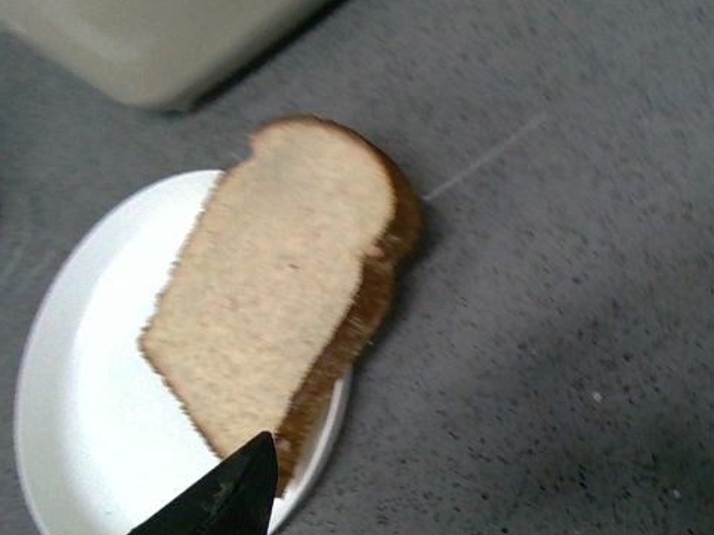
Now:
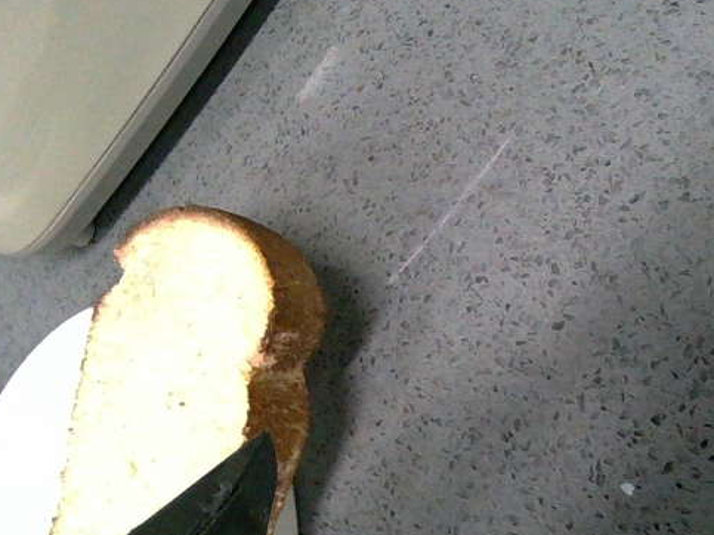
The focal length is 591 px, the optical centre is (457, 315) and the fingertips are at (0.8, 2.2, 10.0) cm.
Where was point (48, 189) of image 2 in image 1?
[170, 55]
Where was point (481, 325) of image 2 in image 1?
[521, 266]
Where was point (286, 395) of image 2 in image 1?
[381, 279]
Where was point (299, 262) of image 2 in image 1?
[408, 187]
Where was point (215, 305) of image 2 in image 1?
[337, 201]
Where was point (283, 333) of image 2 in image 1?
[392, 236]
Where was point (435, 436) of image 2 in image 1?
[469, 335]
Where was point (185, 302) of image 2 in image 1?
[307, 191]
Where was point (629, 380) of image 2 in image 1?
[615, 328]
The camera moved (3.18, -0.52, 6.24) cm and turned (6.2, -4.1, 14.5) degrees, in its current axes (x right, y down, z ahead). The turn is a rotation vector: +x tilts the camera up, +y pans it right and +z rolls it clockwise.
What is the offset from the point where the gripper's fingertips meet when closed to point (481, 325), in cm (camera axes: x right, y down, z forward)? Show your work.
In image 1: (521, 266)
Lens distortion: small
Corrected for the turn = (521, 266) rotated by (-6.2, 4.1, -14.5) degrees = (557, 309)
Shift in x = 557 - 481 = 76 px
Pixels from centre = 557 - 457 = 100 px
Depth = (focal length * move right - pixels from centre * move ahead) / shift = (591 * 3.18 - 100 * 6.24) / 76 = (1879.38 - 624) / 76 = 1255.38 / 76 = 16.5 cm
Right of the camera = (x - centre x) * depth / focal length = (481 - 457) * 16.5 / 591 = 0.7 cm
Down from the camera = (y - centre y) * depth / focal length = (325 - 315) * 16.5 / 591 = 0.3 cm
Offset = (right, down, depth) - fingertips = (0.7, 0.3, 16.5) - (0.8, 2.2, 10.0) = (-0.1, -1.9, 6.5) cm
Between the fingers? no
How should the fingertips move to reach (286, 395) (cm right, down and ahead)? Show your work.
In image 1: (381, 279)
Lens distortion: small
Corrected for the turn = (381, 279) rotated by (-6.2, 4.1, -14.5) degrees = (425, 357)
Shift in x = 425 - 286 = 139 px
Pixels from centre = 425 - 457 = -32 px
Depth = (focal length * move right - pixels from centre * move ahead) / shift = (591 * 3.18 - (-32) * 6.24) / 139 = (1879.38 - (-199.68)) / 139 = 2079.06 / 139 = 15.0 cm
Right of the camera = (x - centre x) * depth / focal length = (286 - 457) * 15.0 / 591 = -4.3 cm
Down from the camera = (y - centre y) * depth / focal length = (395 - 315) * 15.0 / 591 = 2.0 cm
Offset = (right, down, depth) - fingertips = (-4.3, 2.0, 15.0) - (0.8, 2.2, 10.0) = (-5.1, -0.2, 5.0) cm
Between the fingers? no
